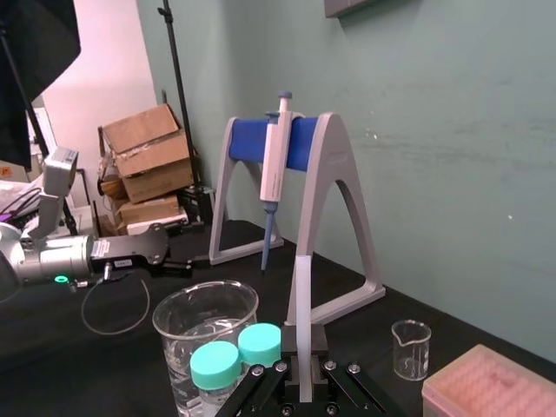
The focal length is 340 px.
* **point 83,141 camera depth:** 2323 mm
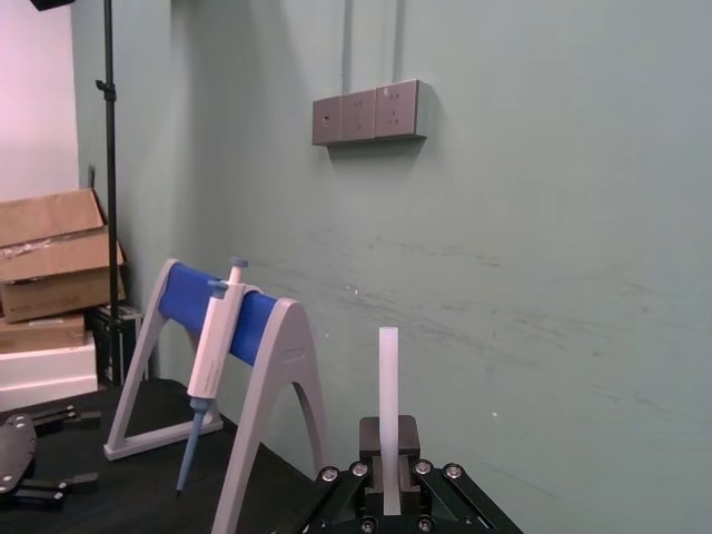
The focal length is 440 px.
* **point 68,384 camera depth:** 1553 mm
